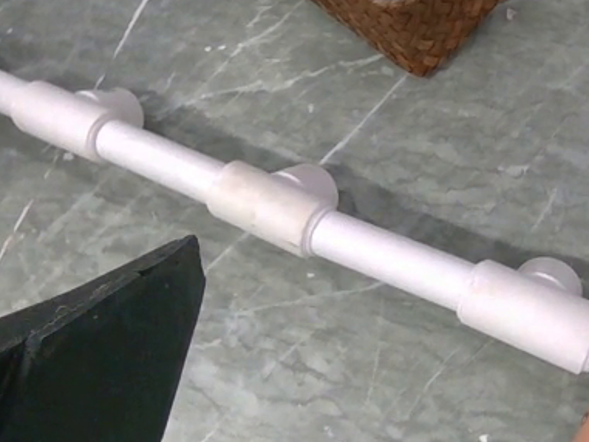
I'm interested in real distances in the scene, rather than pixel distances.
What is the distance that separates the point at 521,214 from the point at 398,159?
0.082 m

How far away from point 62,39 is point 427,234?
1.043ft

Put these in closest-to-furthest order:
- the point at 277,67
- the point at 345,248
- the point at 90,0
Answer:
the point at 345,248 → the point at 277,67 → the point at 90,0

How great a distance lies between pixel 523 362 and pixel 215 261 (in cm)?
19.6

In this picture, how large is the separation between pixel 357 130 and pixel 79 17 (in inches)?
9.64

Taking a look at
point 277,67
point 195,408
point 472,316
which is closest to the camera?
point 472,316

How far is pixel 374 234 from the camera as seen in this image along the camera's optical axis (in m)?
0.340

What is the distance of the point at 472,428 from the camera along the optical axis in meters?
0.352

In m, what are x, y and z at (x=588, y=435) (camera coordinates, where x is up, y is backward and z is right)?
(-0.102, -0.305, 0.139)

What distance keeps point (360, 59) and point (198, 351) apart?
0.677ft

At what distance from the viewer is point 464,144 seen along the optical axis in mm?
390

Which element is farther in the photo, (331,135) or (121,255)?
(121,255)

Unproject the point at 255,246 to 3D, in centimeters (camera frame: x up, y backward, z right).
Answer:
(-1.5, -42.6, -2.2)

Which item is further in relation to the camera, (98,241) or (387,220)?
(98,241)

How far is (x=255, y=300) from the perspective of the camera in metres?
0.418

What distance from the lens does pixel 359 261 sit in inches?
13.37

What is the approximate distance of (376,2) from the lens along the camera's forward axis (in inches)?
13.48

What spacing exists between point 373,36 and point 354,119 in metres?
0.054

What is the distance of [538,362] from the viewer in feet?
1.135

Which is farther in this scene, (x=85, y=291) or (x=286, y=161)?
(x=286, y=161)

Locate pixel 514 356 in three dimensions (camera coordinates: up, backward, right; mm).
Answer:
(-73, -352, 118)

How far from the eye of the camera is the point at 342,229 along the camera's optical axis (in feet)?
1.125

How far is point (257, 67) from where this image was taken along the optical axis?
457mm
